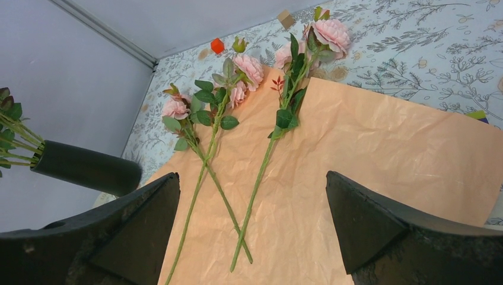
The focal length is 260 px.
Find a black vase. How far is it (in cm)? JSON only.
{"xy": [70, 163], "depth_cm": 55.2}
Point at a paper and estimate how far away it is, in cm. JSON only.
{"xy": [407, 148], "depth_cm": 29.9}
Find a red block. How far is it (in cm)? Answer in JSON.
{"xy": [217, 44], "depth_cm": 65.3}
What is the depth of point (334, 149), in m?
0.354
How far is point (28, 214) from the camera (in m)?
0.686
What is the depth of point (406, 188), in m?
0.289
